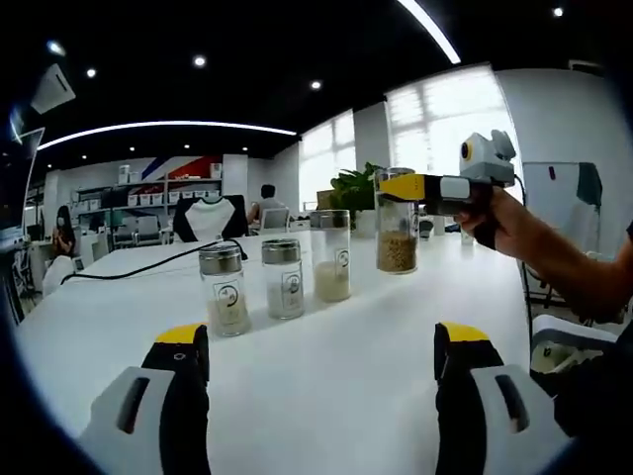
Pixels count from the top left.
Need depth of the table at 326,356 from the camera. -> About 15.3 cm.
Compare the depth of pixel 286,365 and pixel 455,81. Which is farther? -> Pixel 455,81.
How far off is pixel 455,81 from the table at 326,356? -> About 294.9 cm.
